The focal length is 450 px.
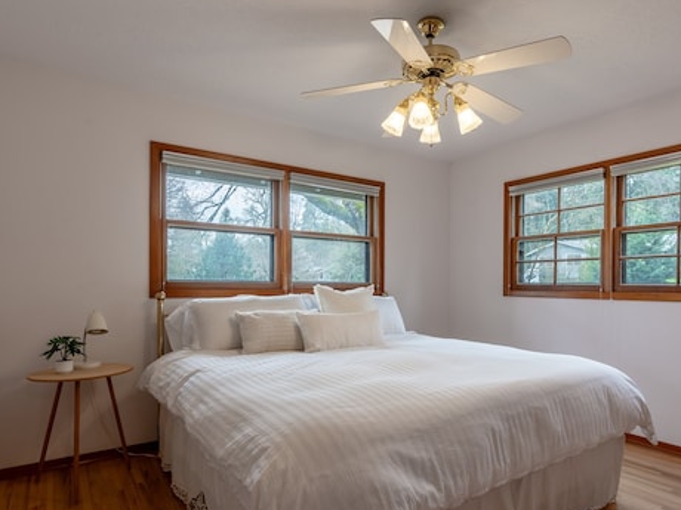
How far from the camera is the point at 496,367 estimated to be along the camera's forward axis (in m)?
2.17

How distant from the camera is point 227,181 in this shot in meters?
3.61

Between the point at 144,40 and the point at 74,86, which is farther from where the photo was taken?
the point at 74,86

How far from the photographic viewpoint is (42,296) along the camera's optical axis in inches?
113

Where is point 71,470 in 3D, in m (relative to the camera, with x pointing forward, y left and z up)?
(2.80, 1.62, -1.31)

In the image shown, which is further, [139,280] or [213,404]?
[139,280]

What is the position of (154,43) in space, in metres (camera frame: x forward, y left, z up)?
(2.58, 1.02, 1.17)

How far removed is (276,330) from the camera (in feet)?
9.31

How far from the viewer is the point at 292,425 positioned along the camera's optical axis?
1431 millimetres

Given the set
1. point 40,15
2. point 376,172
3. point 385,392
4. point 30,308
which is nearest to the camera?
point 385,392

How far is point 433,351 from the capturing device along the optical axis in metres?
2.65

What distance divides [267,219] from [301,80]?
4.00 feet

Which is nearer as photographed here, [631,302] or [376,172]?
[631,302]

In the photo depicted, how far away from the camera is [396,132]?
2.43 m

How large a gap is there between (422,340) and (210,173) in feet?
6.71

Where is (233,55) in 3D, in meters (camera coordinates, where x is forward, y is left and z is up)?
(2.68, 0.61, 1.16)

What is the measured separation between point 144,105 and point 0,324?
166 centimetres

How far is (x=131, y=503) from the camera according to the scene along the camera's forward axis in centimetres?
238

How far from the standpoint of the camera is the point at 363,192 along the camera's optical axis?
4.22 meters

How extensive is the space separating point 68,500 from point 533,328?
3537 mm

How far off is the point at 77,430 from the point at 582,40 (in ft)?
11.6

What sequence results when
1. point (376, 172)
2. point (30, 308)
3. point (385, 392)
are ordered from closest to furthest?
point (385, 392) → point (30, 308) → point (376, 172)

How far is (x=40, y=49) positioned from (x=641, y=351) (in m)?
4.36
